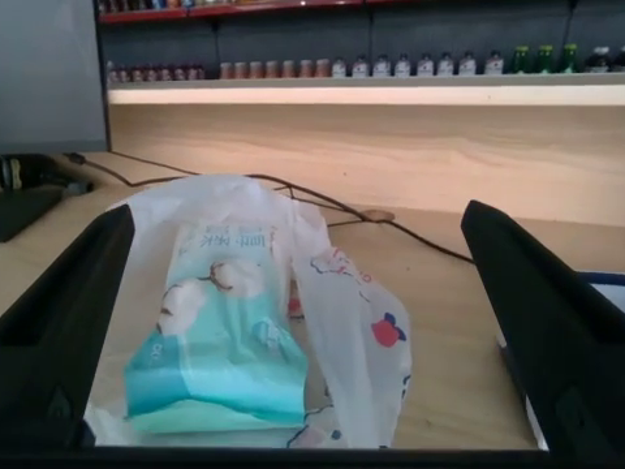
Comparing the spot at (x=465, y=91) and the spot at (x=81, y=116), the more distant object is the spot at (x=81, y=116).
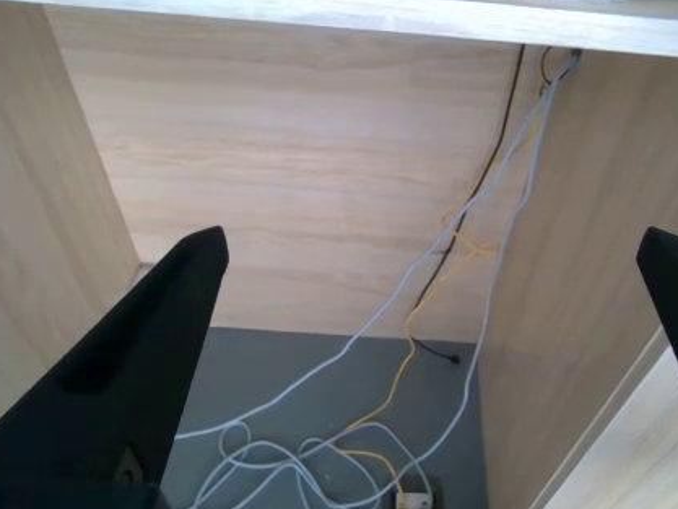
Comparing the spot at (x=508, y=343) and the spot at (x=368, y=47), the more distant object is the spot at (x=508, y=343).
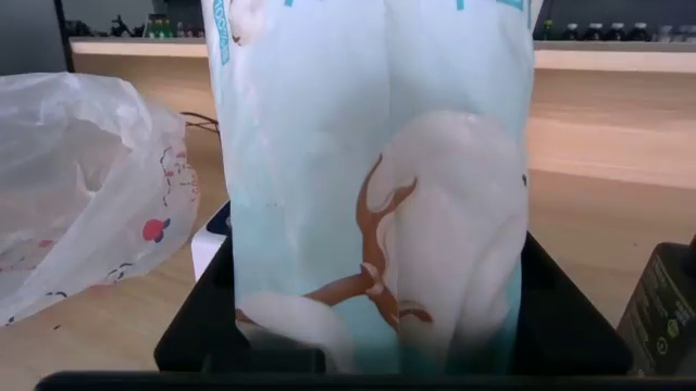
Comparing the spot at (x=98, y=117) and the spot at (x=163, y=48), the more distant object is the spot at (x=163, y=48).
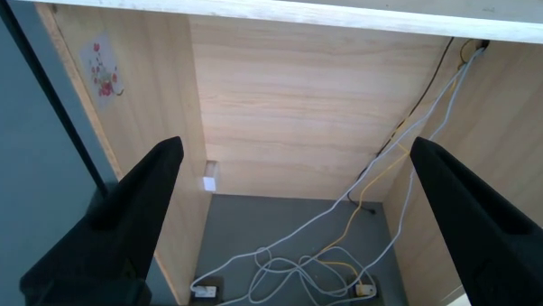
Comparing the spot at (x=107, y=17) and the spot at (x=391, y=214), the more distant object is the spot at (x=391, y=214).
